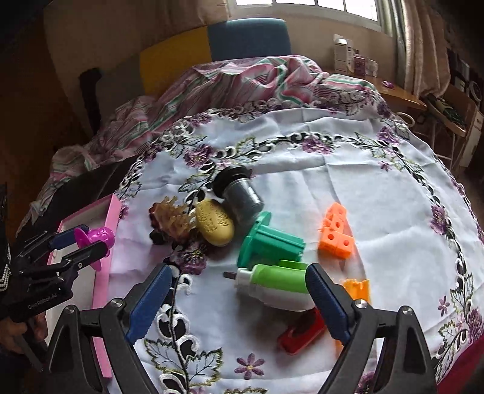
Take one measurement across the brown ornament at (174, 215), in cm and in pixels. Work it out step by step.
Actual span ≈ 4.5 cm
Opposite edges: (162, 232), (184, 203)
Apparent span = √((184 − 162)² + (232 − 203)²) = 36 px
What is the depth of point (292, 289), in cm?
13.3
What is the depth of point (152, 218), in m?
0.211
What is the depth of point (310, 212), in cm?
23.4
